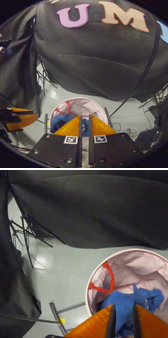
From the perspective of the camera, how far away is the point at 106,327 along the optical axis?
109mm

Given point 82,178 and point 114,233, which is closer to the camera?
point 82,178

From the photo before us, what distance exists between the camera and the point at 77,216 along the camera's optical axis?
0.712 meters

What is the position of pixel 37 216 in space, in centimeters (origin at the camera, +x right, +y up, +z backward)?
(-30.9, 26.0, -77.3)

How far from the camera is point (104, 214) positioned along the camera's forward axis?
655mm

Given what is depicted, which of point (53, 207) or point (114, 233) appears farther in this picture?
point (114, 233)

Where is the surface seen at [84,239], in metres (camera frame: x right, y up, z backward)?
(-0.003, 0.114, -0.904)

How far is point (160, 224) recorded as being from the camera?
2.048ft

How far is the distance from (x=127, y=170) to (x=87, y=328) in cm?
56.3

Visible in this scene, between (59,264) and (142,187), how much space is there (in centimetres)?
81.7

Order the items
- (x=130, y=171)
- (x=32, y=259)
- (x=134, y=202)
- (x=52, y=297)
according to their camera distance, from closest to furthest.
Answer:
(x=130, y=171) → (x=134, y=202) → (x=52, y=297) → (x=32, y=259)

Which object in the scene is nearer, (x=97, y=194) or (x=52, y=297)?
(x=97, y=194)

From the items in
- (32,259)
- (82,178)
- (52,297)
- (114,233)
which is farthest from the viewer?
(32,259)

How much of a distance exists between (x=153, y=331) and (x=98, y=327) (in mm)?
52

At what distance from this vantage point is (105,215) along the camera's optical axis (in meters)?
0.663

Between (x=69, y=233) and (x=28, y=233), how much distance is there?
0.309 m

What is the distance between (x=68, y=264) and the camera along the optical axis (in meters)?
0.996

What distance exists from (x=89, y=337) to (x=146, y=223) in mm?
711

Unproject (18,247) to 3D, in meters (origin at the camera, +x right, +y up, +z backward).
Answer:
(-0.650, 0.073, -1.175)

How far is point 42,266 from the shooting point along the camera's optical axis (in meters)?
1.044

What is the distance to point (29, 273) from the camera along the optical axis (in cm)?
104.9

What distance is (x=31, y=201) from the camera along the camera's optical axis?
2.194ft

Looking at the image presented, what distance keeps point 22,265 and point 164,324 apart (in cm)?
119.3
